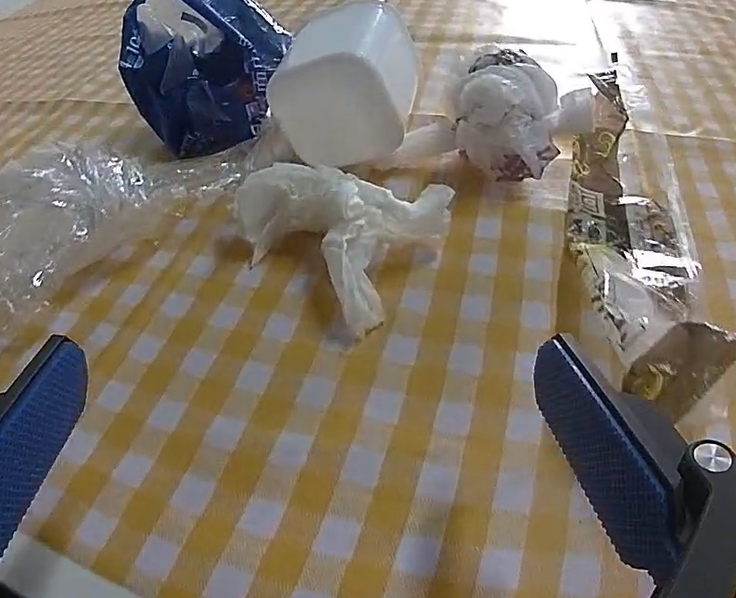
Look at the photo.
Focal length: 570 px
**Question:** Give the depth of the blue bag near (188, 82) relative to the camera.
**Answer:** About 10.9 inches from the camera.

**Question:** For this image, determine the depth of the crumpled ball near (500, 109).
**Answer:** Maybe 8.7 inches.

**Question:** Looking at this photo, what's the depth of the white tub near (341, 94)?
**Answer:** Somewhere near 9.1 inches.

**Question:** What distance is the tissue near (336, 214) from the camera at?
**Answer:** Roughly 8.0 inches from the viewpoint.

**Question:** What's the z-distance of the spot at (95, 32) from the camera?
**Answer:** The camera is 19.3 inches from the spot at (95, 32).

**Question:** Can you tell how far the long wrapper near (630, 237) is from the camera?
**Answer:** The depth is 8.4 inches.

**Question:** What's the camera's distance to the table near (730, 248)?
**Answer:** It's 8.2 inches away.

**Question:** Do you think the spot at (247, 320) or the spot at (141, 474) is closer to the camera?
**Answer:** The spot at (141, 474) is closest.

